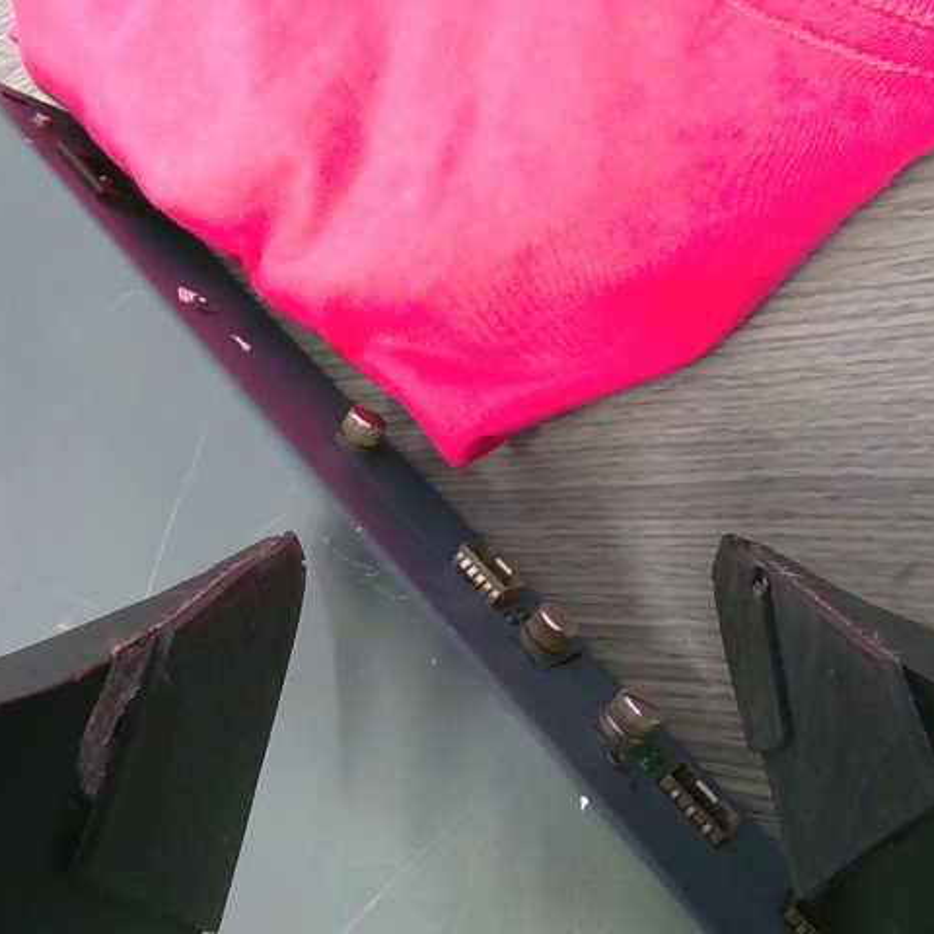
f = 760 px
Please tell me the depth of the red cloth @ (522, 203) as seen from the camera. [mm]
Around 169 millimeters.
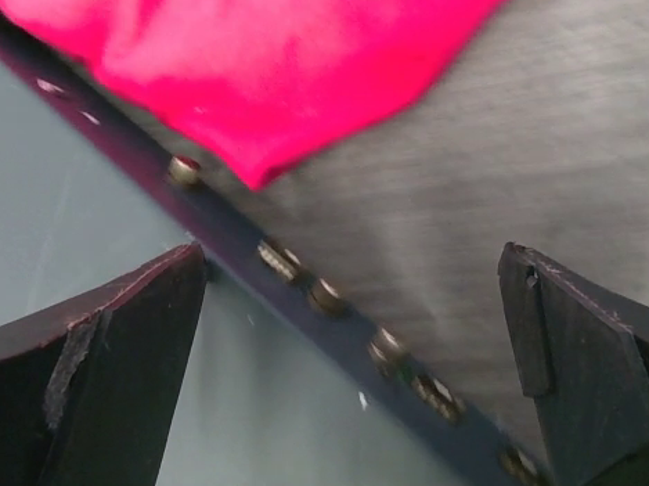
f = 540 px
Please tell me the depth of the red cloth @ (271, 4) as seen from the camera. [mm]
Around 178 millimeters.
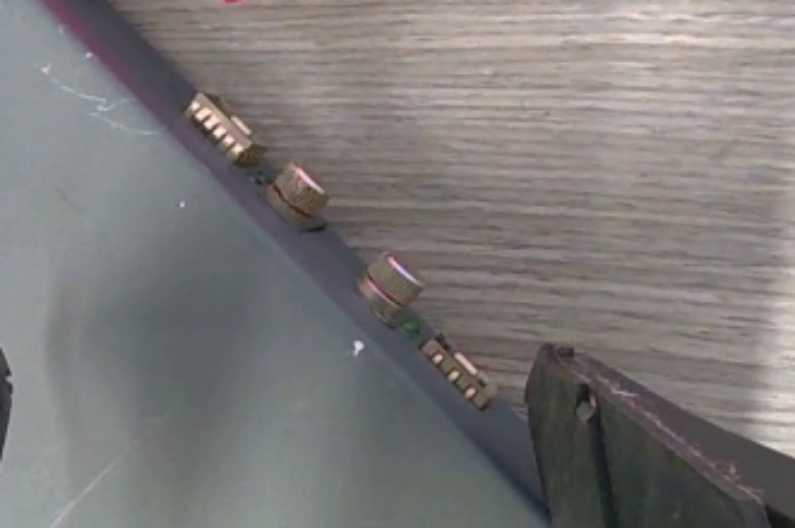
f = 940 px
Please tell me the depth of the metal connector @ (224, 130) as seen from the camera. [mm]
Around 176 millimeters.
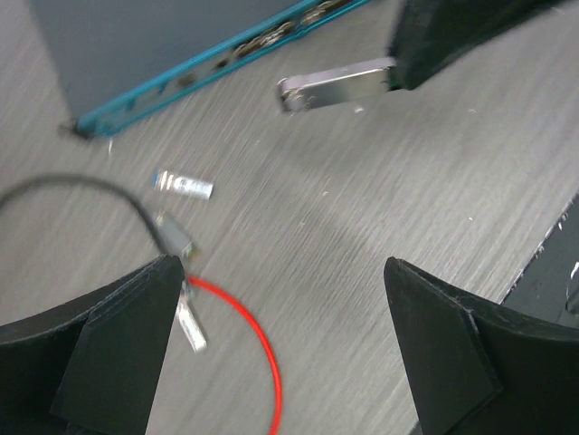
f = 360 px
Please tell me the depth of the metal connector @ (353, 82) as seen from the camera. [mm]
Around 152 millimeters.
